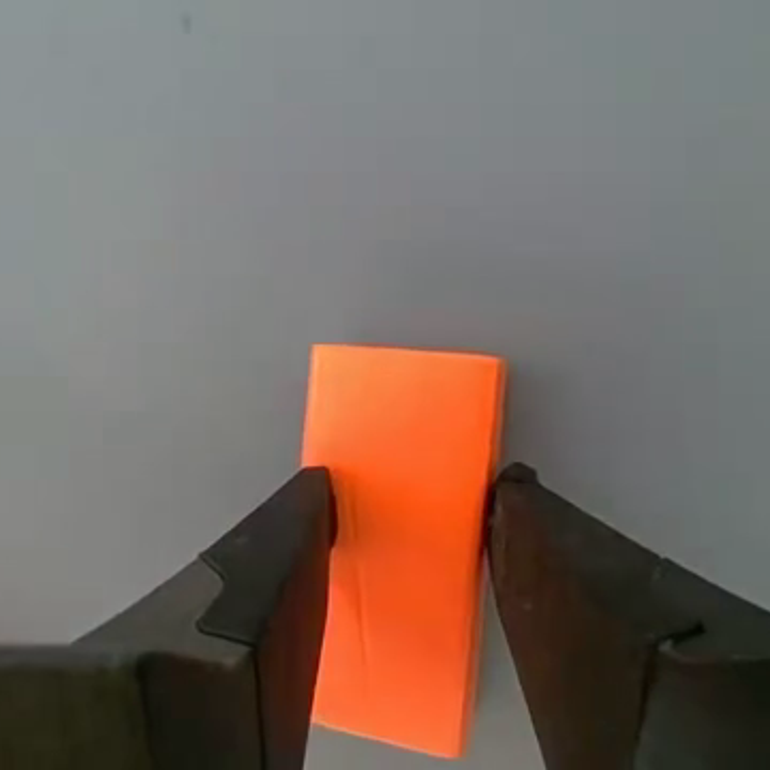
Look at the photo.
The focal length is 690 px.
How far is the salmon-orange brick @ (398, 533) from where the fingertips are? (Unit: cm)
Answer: 0.6
